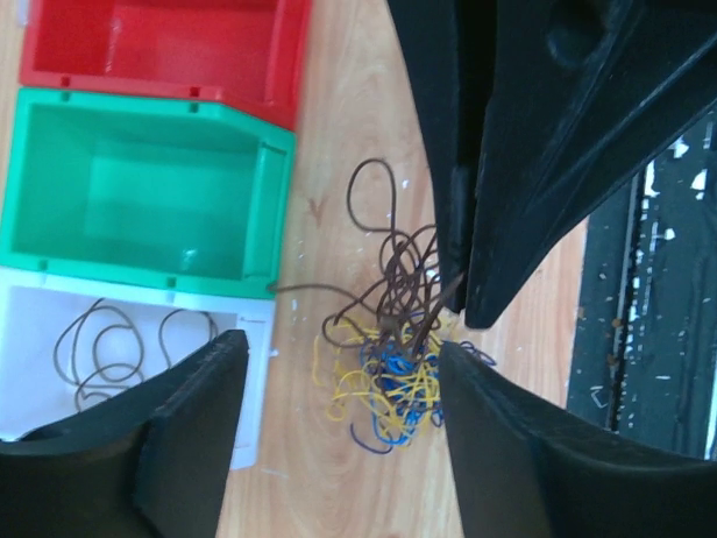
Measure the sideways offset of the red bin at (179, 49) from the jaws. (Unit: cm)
left 13.7 cm
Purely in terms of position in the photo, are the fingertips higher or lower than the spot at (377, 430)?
higher
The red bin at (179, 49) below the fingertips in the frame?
no
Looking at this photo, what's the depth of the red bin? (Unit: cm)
39.9 cm
